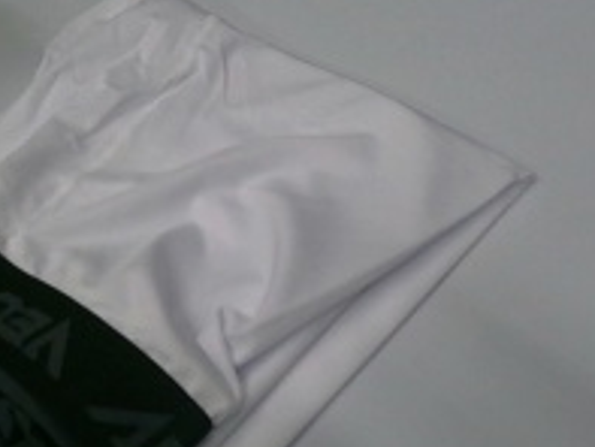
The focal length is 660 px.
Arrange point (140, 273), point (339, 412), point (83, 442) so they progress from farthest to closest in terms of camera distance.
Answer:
point (140, 273) → point (339, 412) → point (83, 442)

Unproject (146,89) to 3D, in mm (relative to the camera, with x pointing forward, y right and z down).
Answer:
(327, -76, -67)

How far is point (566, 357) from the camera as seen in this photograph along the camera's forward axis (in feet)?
0.67

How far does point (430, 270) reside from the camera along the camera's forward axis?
23.2cm

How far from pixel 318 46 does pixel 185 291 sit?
6.01 inches

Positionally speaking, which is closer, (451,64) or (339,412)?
(339,412)

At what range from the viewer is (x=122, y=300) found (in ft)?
0.79

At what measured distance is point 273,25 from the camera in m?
0.35

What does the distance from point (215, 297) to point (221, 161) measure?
2.73 inches

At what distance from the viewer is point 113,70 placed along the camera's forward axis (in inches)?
13.33

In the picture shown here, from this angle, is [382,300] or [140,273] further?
[140,273]

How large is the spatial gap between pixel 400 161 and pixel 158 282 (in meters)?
0.11

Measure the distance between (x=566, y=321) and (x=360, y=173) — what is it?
9.5cm

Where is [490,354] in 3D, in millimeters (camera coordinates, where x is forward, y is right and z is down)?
(209, 60, 41)

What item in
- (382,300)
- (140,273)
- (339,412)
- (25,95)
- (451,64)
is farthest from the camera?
(25,95)

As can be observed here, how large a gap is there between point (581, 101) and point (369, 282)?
0.12 meters

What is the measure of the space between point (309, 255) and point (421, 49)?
5.14 inches

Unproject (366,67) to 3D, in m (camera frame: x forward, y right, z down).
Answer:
(0.315, 0.031, -0.072)

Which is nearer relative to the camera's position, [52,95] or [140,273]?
[140,273]

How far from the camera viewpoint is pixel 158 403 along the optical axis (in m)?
0.20

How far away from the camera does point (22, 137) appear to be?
12.39 inches

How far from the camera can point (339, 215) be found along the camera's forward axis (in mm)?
254

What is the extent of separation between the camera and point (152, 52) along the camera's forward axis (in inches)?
13.45
